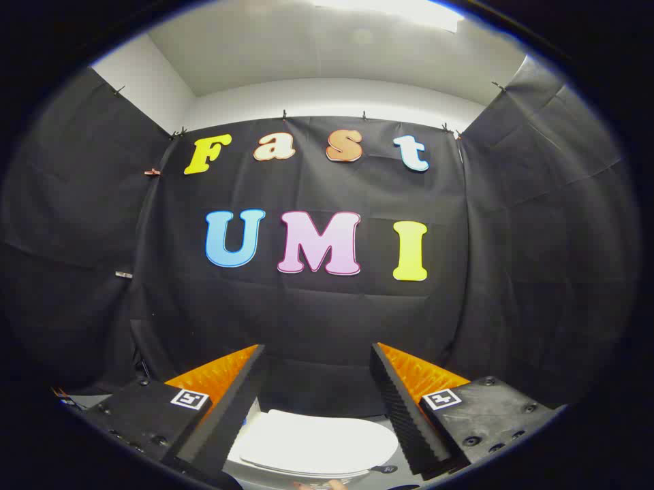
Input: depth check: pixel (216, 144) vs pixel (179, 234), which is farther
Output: I'd go with pixel (216, 144).
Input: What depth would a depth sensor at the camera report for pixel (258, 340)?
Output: The depth is 88.9 cm.
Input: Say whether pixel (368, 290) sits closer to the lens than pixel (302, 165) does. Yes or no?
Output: Yes.
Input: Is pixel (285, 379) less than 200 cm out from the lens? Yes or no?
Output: Yes.
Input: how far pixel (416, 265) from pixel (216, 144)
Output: Estimated: 151.7 cm.
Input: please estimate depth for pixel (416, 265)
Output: Approximately 95.3 cm.
